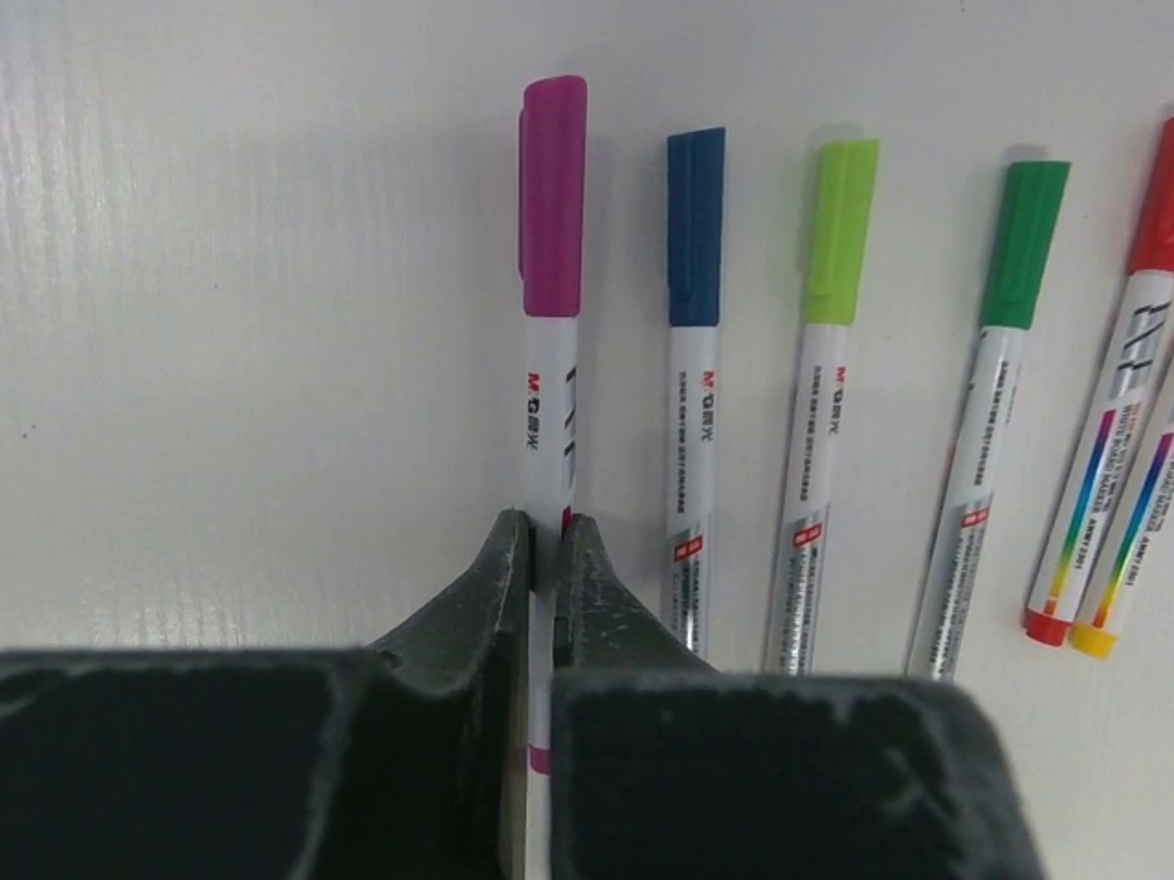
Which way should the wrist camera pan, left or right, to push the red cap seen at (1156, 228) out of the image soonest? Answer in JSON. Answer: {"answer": "left"}
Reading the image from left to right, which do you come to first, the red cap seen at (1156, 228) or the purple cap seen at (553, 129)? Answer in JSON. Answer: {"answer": "the purple cap"}
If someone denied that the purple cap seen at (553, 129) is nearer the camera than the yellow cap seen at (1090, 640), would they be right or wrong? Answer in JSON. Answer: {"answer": "wrong"}
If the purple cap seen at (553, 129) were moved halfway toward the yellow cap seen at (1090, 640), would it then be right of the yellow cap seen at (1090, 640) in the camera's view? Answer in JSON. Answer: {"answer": "no"}
